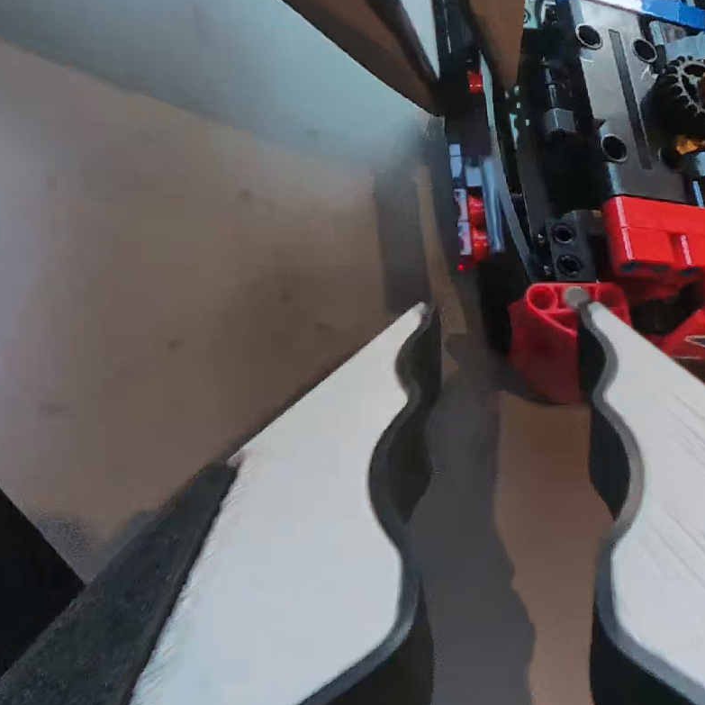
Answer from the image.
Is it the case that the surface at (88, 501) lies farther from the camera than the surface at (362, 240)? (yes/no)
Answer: No
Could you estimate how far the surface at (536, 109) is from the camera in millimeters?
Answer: The depth is 173 mm.
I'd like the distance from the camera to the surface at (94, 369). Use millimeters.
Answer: 170 mm from the camera.
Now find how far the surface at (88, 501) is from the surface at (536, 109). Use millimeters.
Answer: I get 131 mm.
